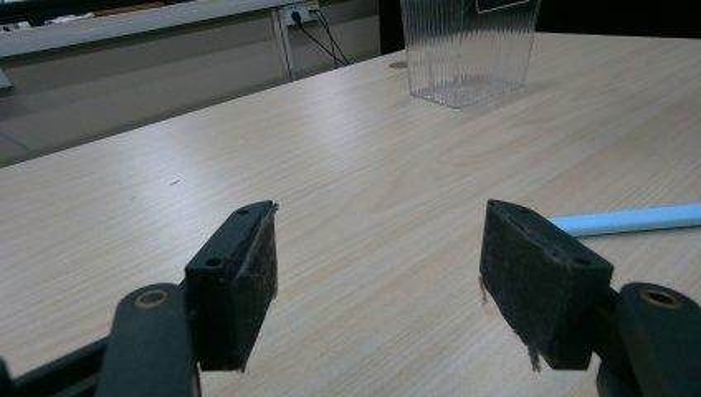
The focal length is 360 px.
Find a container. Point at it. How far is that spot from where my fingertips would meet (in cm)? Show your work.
Where the fingertips would meet: at (383, 218), depth ~ 11.2 cm
Container: at (468, 37), depth ~ 31.1 cm
Forward = object depth - fingertip depth = 31.1 - 11.2 = 19.9 cm
Right of the fingertips ~ 9.4 cm
Down from the fingertips ~ -14.7 cm
Straight-line distance = sqrt(forward**2 + right**2 + down**2) = sqrt(19.9**2 + 9.4**2 + (-14.7)**2) = 26.5 cm
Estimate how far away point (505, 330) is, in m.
0.14
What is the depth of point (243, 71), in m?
1.53
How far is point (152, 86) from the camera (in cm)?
135.8
